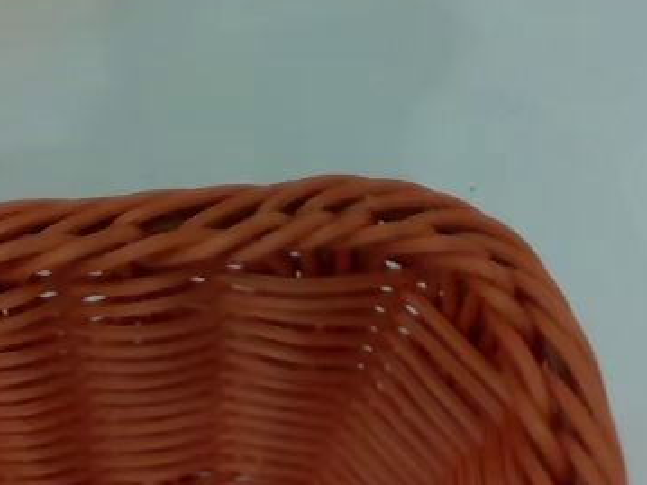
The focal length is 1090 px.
<question>Estimate the distance between the camera and the table at <489, 36>. Roughly is fine.</question>
<answer>13 inches</answer>
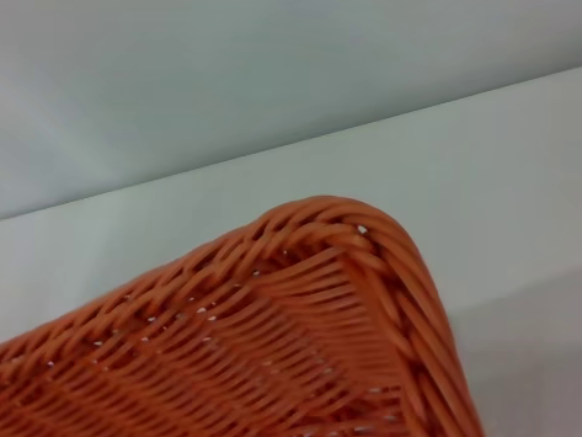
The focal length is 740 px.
<question>Estimate the distance between the camera and pixel <553, 232>. Roughly is fine.</question>
<answer>14 inches</answer>
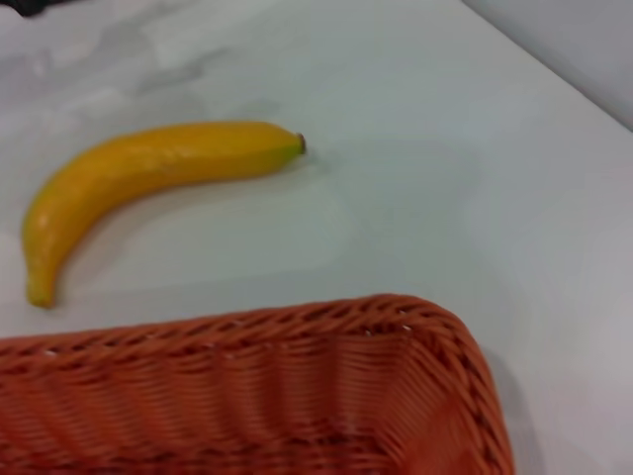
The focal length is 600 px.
<question>Estimate the distance between the camera and the banana at <149, 163>. Roughly is fine.</question>
<answer>14 inches</answer>
